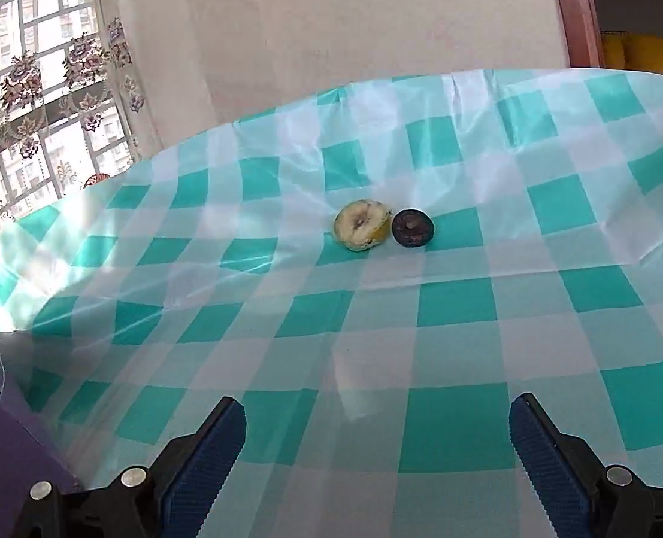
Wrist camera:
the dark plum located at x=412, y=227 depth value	0.353 metres
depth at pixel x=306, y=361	0.254 metres
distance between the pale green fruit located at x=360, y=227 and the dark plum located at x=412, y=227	0.055 metres
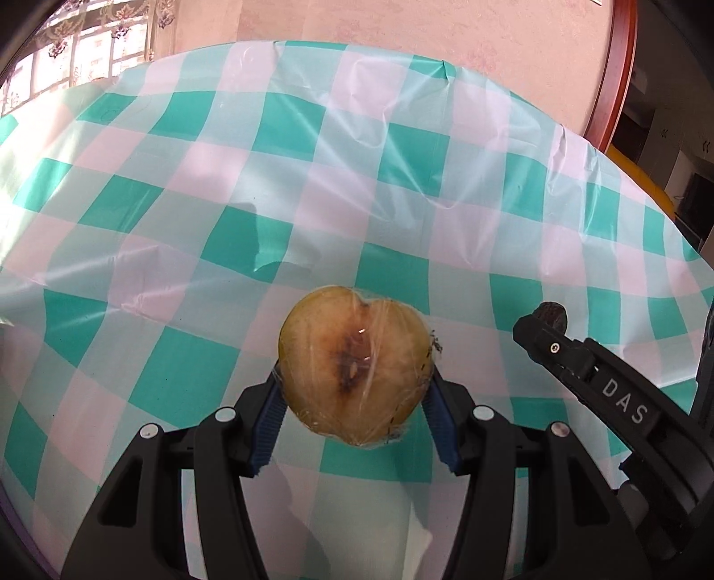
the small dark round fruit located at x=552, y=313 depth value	0.137 metres
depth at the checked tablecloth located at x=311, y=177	0.210 metres
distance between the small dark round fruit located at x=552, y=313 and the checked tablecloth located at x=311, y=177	0.203 metres
